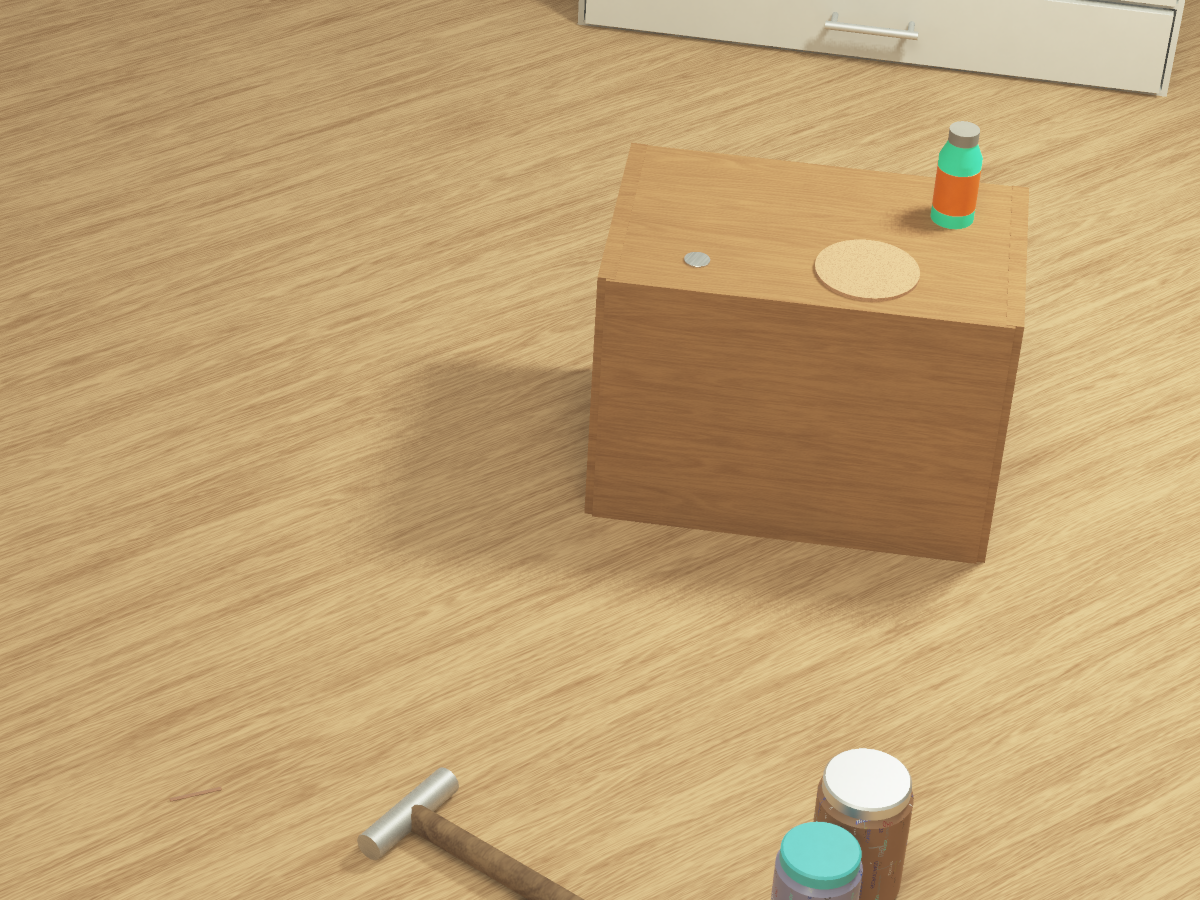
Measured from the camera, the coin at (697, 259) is 2.8 meters away.
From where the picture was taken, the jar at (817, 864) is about 2.4 meters away.
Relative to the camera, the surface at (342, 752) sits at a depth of 2.6 meters.
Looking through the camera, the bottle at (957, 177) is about 2.8 meters away.
